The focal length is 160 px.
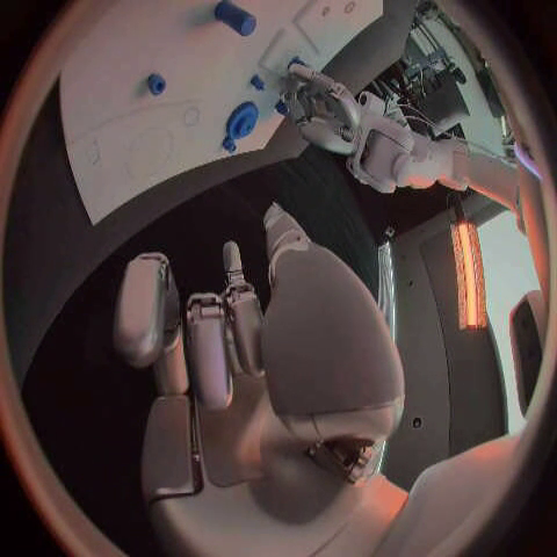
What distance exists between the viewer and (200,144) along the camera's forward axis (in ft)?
0.623

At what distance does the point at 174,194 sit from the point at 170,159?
89 millimetres

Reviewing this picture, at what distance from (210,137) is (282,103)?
0.149 meters

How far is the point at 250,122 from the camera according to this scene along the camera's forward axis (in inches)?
8.14

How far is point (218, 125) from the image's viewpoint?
0.186 metres

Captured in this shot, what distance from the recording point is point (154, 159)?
14.0cm

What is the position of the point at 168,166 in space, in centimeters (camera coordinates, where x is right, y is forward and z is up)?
(-15.1, 17.1, 12.9)

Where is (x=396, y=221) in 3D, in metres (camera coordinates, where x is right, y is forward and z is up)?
(1.978, 2.024, 0.753)

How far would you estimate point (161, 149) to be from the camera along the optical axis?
138 millimetres

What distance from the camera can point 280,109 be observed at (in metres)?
0.236

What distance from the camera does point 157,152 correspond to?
135 mm

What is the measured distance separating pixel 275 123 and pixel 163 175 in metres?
0.263

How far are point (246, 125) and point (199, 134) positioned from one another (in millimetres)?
80

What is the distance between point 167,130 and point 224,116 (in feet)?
0.299

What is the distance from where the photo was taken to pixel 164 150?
14.2 cm

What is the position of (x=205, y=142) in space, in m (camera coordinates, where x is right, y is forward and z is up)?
(-0.107, 0.194, 0.171)

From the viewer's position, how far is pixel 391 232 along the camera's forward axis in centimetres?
215.5
